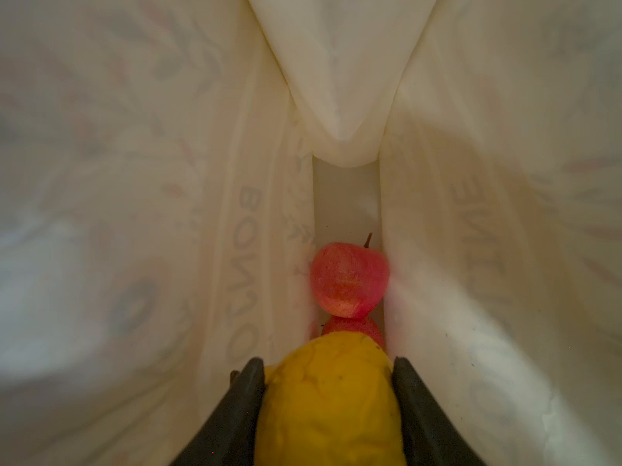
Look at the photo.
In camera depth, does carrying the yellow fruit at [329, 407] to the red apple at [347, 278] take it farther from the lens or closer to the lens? Farther.
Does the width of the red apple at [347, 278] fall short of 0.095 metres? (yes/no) Yes.
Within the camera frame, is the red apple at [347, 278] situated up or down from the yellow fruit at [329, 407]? Up.
